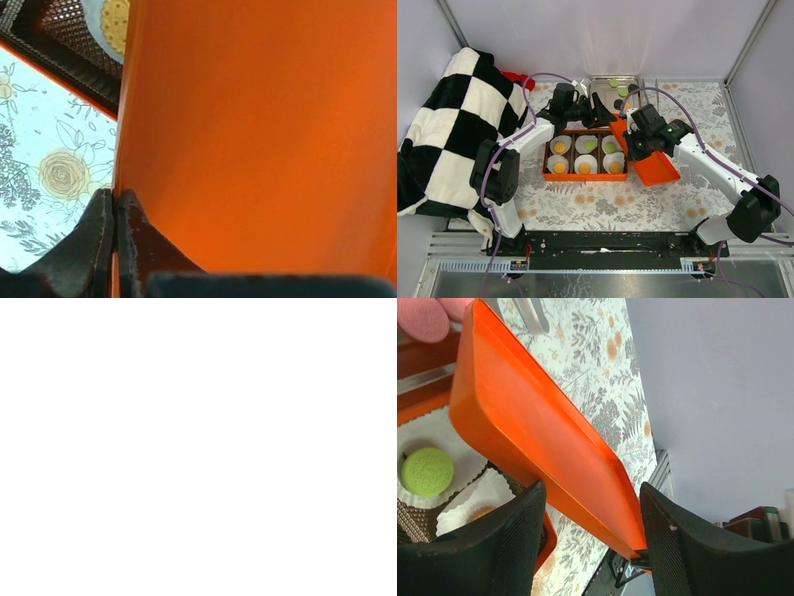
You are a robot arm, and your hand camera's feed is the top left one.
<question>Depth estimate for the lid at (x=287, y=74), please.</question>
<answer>approx. 17.9 cm</answer>
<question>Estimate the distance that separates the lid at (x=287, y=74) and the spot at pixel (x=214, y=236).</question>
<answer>approx. 7.3 cm</answer>
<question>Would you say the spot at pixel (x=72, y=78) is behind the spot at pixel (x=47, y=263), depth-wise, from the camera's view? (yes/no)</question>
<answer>yes</answer>
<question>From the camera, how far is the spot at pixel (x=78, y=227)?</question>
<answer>approx. 9.6 cm</answer>
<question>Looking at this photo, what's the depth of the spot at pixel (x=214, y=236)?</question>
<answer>approx. 18.4 cm</answer>
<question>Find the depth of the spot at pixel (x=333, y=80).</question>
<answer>approx. 19.2 cm</answer>
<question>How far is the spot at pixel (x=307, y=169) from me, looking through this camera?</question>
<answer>approx. 20.2 cm</answer>
